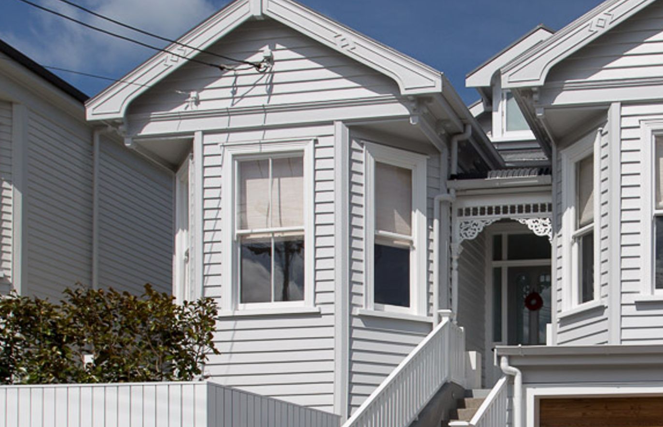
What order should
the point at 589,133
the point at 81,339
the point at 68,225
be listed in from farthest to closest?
the point at 68,225 → the point at 589,133 → the point at 81,339

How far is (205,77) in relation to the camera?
15.6 m

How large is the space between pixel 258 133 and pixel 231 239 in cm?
134

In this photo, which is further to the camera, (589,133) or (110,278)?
(110,278)

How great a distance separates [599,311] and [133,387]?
627 cm

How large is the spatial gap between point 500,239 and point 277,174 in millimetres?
3908

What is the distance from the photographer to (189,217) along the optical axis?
613 inches

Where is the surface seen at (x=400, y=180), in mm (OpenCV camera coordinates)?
(871, -418, 15426)

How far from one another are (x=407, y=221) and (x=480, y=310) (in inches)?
92.4

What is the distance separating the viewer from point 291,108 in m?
15.2

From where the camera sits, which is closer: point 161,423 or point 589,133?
point 161,423

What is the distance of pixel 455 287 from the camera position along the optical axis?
51.0ft

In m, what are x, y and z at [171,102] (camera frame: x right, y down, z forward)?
(-1.98, -1.38, 15.63)

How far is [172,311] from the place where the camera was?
10677mm

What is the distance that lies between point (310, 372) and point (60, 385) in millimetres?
5280

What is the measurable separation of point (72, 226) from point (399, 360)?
5.50 metres

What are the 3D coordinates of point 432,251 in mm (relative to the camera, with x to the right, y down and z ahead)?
(1259, 473, 15247)

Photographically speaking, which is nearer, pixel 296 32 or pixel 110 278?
pixel 296 32

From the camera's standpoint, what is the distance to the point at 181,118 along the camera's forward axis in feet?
50.9

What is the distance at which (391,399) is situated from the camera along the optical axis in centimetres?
1242

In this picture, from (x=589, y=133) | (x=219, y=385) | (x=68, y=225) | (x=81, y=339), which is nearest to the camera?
(x=219, y=385)

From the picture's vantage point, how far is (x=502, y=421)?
12.7m

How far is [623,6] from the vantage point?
13.9 metres
